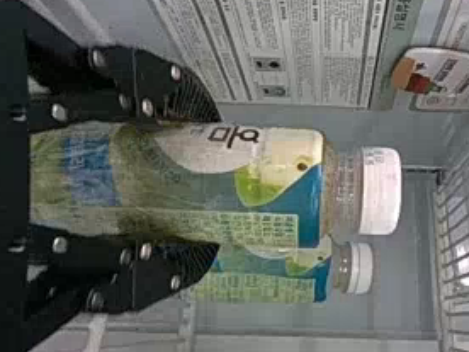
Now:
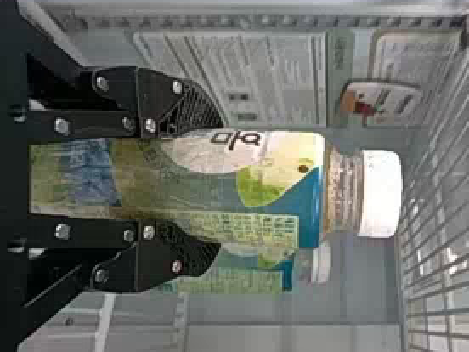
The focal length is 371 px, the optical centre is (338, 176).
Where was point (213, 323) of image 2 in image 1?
[223, 332]
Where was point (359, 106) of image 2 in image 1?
[413, 81]
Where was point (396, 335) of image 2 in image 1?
[435, 351]
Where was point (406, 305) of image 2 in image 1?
[446, 318]
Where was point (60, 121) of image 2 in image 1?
on the gripper
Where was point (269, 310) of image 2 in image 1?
[287, 318]
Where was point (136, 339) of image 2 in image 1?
[135, 351]
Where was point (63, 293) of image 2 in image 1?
on the gripper
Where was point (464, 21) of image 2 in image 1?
out of view
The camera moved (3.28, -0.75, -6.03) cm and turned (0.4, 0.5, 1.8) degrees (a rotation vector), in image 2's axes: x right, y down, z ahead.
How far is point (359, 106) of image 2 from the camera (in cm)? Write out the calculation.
In image 1: (413, 81)
Lens distortion: small
Without the rotation = (413, 81) rotated by (-0.4, -0.5, -1.8) degrees = (407, 82)
Shift in x = 407 - 359 = 48 px
Pixels from centre = 407 - 338 = 69 px
Depth = (focal length * move right - pixels from centre * move ahead) / shift = (371 * 3.28 - 69 * (-6.03)) / 48 = (1216.88 - (-416.07)) / 48 = 1632.95 / 48 = 34.0 cm
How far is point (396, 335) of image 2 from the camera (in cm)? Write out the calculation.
In image 1: (435, 351)
Lens distortion: small
Without the rotation = (435, 351) rotated by (-0.4, -0.5, -1.8) degrees = (437, 351)
Shift in x = 437 - 396 = 41 px
Pixels from centre = 437 - 338 = 99 px
Depth = (focal length * move right - pixels from centre * move ahead) / shift = (371 * 3.28 - 99 * (-6.03)) / 41 = (1216.88 - (-596.97)) / 41 = 1813.85 / 41 = 44.2 cm
